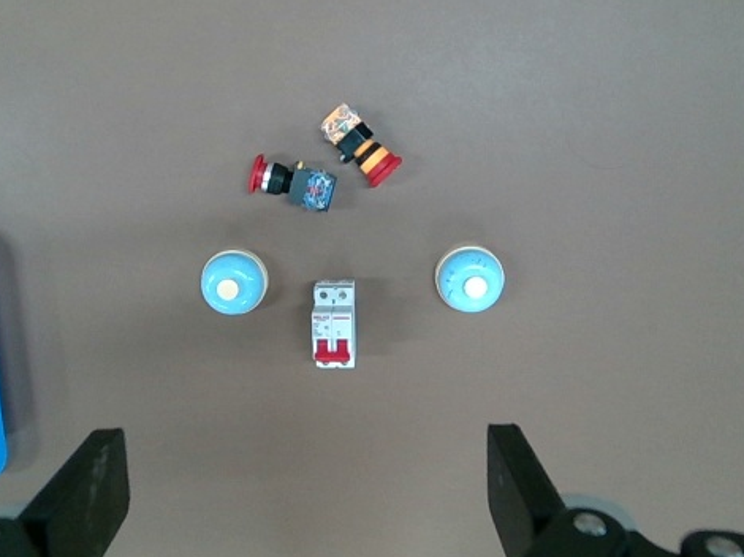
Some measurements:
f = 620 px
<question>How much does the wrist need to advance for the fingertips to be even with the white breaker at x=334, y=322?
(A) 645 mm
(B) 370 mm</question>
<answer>B</answer>
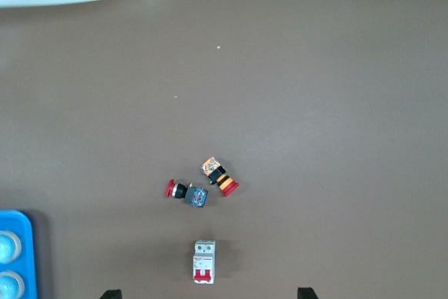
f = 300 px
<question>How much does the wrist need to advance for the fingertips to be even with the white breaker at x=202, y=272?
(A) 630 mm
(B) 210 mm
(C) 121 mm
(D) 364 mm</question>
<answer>D</answer>
